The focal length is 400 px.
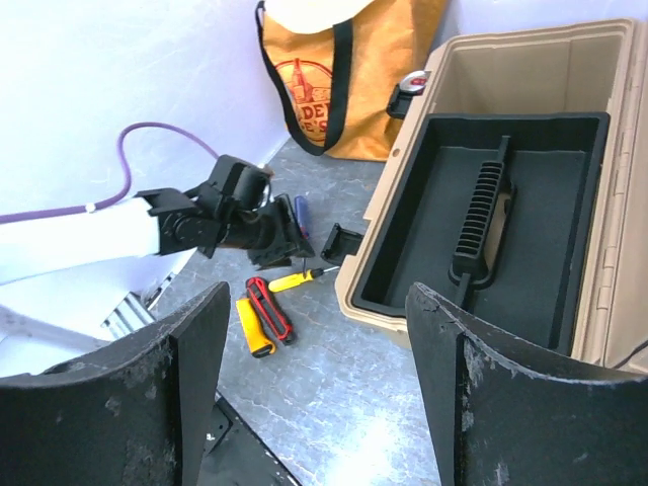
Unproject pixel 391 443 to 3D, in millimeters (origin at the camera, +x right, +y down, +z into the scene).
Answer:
(88, 253, 501)

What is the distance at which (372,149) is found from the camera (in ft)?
2.434

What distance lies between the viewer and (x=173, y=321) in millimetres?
105

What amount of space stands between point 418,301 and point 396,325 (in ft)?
0.897

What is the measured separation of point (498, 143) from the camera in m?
0.499

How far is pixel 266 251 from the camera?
606 millimetres

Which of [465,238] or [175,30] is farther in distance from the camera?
[175,30]

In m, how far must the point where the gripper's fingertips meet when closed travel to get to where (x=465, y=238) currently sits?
0.306

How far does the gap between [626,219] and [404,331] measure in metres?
0.220

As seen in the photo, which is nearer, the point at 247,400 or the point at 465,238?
the point at 465,238

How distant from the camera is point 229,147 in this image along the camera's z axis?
88.3cm

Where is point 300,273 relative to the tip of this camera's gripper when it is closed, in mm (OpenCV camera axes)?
(-36, 34, 545)

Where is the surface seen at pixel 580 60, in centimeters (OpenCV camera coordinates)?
(33.9, -24.1, 51.4)

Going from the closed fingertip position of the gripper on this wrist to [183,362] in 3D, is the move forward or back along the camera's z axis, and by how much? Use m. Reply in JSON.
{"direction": "back", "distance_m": 0.051}

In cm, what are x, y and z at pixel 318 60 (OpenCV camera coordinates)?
(-0.6, -30.7, 65.8)

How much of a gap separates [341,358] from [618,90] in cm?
47.3

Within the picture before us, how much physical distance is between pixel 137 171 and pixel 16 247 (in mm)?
431

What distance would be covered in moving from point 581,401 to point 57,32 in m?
0.773

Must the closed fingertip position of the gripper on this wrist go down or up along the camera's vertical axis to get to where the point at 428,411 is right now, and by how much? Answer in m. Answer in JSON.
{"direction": "down", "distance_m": 0.034}

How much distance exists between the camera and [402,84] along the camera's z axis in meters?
0.632

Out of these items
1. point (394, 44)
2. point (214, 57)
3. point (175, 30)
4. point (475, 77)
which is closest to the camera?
point (475, 77)

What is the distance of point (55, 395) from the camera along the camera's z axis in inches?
2.00

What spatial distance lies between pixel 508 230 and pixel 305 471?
0.403m

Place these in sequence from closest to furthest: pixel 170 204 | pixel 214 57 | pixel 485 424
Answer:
pixel 485 424 → pixel 170 204 → pixel 214 57

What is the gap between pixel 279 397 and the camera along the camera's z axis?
593 millimetres

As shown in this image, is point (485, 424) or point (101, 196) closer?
point (485, 424)

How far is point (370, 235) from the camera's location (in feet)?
1.498
